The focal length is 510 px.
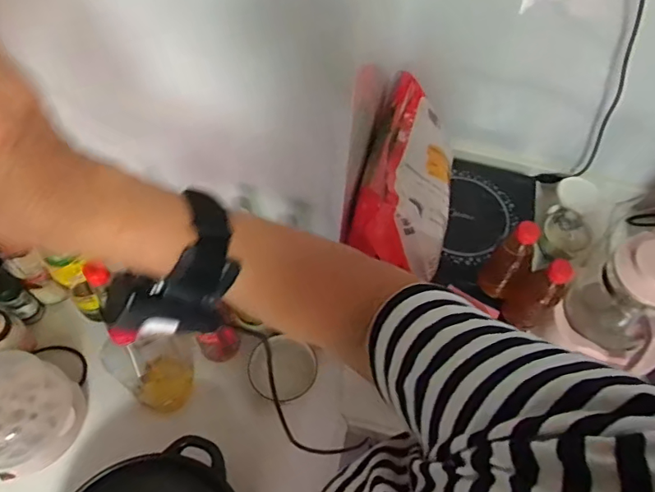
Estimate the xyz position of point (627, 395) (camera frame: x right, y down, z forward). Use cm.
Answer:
(12.9, 6.4, 21.4)

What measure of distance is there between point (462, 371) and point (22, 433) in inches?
27.56

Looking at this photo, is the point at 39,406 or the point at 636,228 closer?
the point at 39,406

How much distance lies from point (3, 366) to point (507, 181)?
0.928 m

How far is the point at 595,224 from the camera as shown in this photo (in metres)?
0.991

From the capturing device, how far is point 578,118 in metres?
0.954

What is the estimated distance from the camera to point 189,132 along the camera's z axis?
63.4 centimetres

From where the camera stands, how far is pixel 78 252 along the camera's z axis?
26.6 centimetres

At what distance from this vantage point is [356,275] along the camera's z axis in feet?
1.099

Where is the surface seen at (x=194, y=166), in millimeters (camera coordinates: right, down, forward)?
(-175, -105, 676)

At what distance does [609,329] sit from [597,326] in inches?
1.18

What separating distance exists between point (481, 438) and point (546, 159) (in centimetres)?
92.3

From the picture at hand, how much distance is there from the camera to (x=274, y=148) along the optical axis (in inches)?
24.58

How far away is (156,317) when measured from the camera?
1.065ft

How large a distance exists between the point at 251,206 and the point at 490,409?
53.4 cm

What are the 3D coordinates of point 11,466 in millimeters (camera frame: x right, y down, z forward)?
(-432, 300, 708)

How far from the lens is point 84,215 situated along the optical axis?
259 mm

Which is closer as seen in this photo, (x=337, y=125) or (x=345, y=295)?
(x=345, y=295)

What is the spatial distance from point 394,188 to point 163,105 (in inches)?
13.76

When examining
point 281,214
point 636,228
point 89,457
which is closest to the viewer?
point 281,214

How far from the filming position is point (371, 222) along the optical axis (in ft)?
2.283

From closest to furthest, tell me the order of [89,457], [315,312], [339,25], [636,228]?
[315,312] → [339,25] → [89,457] → [636,228]
